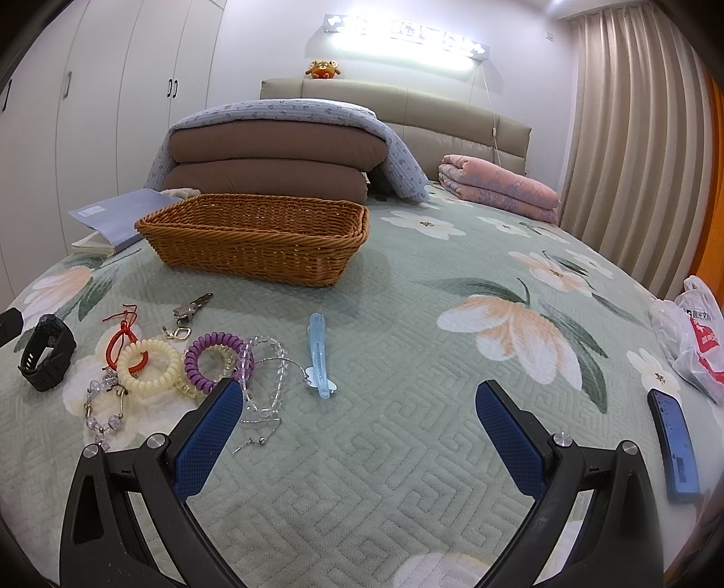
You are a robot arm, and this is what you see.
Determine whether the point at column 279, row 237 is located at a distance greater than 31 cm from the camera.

no

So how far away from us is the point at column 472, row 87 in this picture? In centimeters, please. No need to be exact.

approx. 144 cm

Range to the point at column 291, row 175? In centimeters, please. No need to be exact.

approx. 65 cm

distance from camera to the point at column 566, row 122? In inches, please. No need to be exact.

approx. 57 in

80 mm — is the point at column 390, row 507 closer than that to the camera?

no

